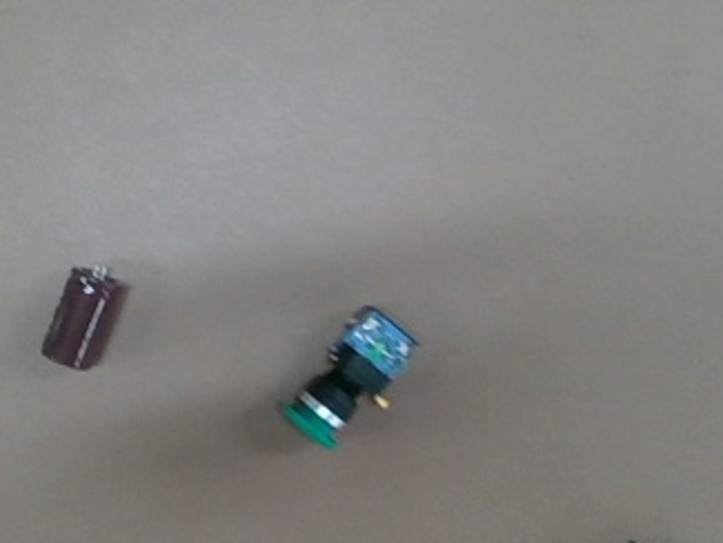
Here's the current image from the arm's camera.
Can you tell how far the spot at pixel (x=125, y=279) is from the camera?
47.7 centimetres.
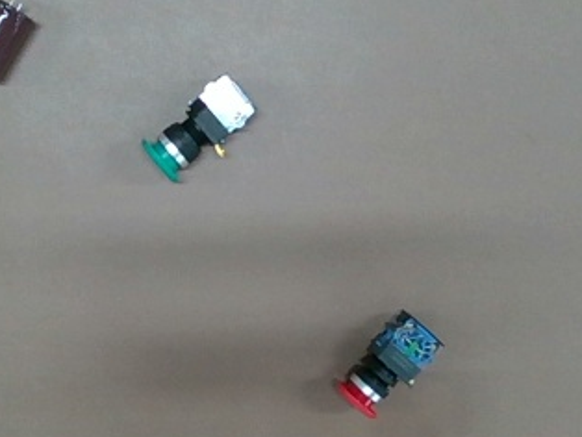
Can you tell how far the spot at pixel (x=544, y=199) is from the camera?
55.2 centimetres.
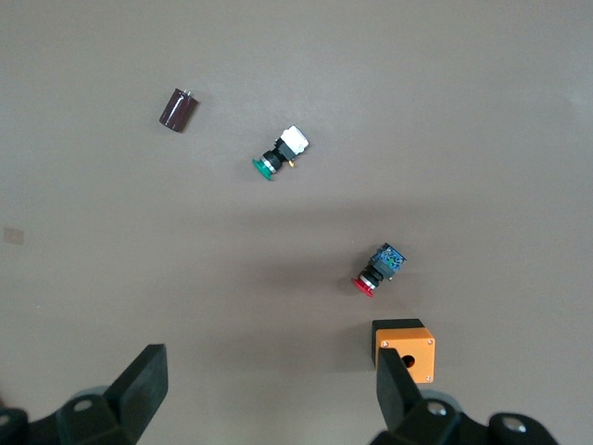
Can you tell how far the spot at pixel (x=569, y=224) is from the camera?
53.8 centimetres.
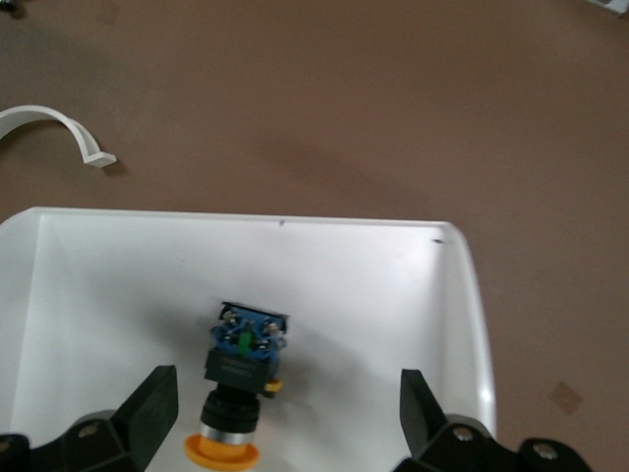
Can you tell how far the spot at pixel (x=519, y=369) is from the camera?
40.6 centimetres.
